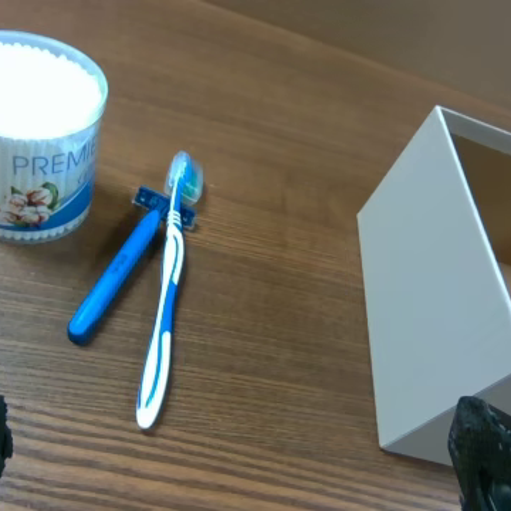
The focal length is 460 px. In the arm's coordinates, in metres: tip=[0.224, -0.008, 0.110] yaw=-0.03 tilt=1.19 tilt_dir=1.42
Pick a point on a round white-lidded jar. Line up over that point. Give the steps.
Round white-lidded jar: at (19, 90)
Where the gripper would land: below the image
Gap right in the image ≈ -0.093 m
Gap up in the image ≈ 0.166 m
Image right, in the arm's axes = (cos(yaw), sin(yaw)) = (cos(-0.03), sin(-0.03)) = (1.000, -0.030)
Image up, in the arm's axes = (-sin(yaw), cos(yaw)) = (0.030, 1.000)
Move = gap right · image right + gap up · image up = -0.093 · (1.000, -0.030) + 0.166 · (0.030, 1.000) = (-0.088, 0.169) m
Target = tip + move = (0.224, -0.008) + (-0.088, 0.169) = (0.136, 0.161) m
Length of the move = √((-0.088)² + 0.169²) = 0.191 m
Lined up to begin with (within 0.02 m)? 0.191 ≥ 0.02, so no
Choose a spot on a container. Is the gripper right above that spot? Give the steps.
Container: at (24, 178)
Where the gripper would land: below the image
Gap right in the image ≈ -0.082 m
Gap up in the image ≈ 0.136 m
Image right, in the arm's axes = (cos(yaw), sin(yaw)) = (cos(-0.03), sin(-0.03)) = (1.000, -0.030)
Image up, in the arm's axes = (-sin(yaw), cos(yaw)) = (0.030, 1.000)
Move = gap right · image right + gap up · image up = -0.082 · (1.000, -0.030) + 0.136 · (0.030, 1.000) = (-0.078, 0.138) m
Target = tip + move = (0.224, -0.008) + (-0.078, 0.138) = (0.146, 0.130) m
Length of the move = √((-0.078)² + 0.138²) = 0.159 m
Lined up (within 0.02 m)? 0.159 ≥ 0.02, so no
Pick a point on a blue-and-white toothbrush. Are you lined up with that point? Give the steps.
Blue-and-white toothbrush: at (185, 175)
Where the gripper would land: below the image
Gap right in the image ≈ -0.001 m
Gap up in the image ≈ 0.204 m
Image right, in the arm's axes = (cos(yaw), sin(yaw)) = (cos(-0.03), sin(-0.03)) = (1.000, -0.030)
Image up, in the arm's axes = (-sin(yaw), cos(yaw)) = (0.030, 1.000)
Move = gap right · image right + gap up · image up = -0.001 · (1.000, -0.030) + 0.204 · (0.030, 1.000) = (0.005, 0.204) m
Target = tip + move = (0.224, -0.008) + (0.005, 0.204) = (0.229, 0.196) m
Length of the move = √(0.005² + 0.204²) = 0.204 m
Lined up (within 0.02 m)? 0.204 ≥ 0.02, so no
